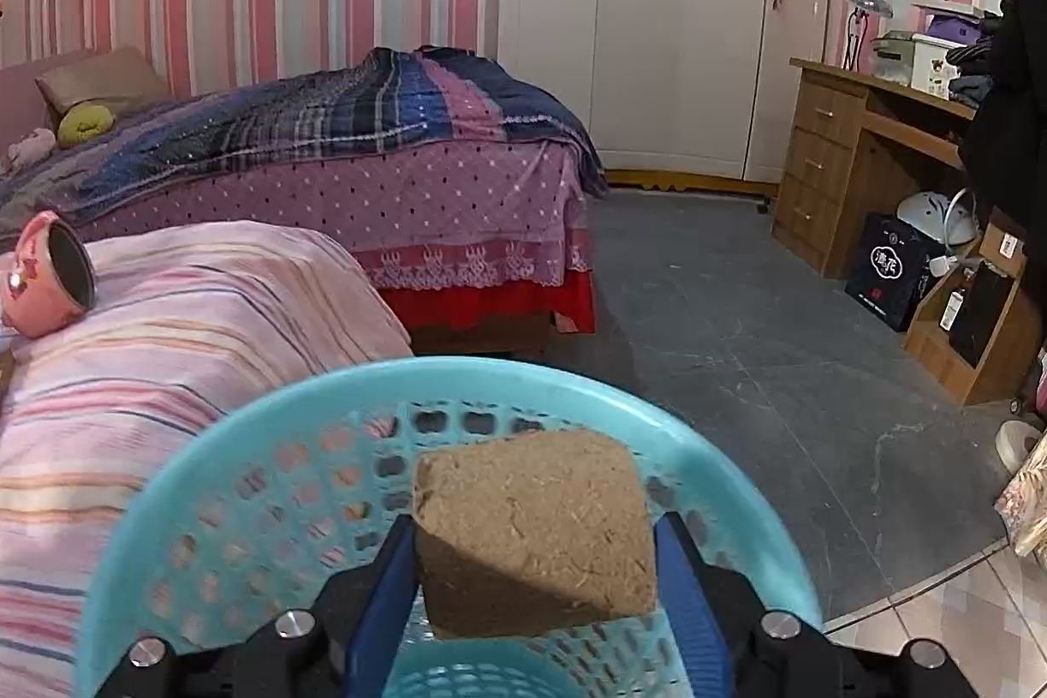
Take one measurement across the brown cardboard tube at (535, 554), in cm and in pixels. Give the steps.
Real span ~ 5.2 cm
Edge pixels: (522, 431), (544, 636)
Span in the image = sqrt((544 - 522)**2 + (636 - 431)**2) = 206 px
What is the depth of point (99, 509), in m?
0.163
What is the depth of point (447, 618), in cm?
11.4
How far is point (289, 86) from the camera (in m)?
1.441
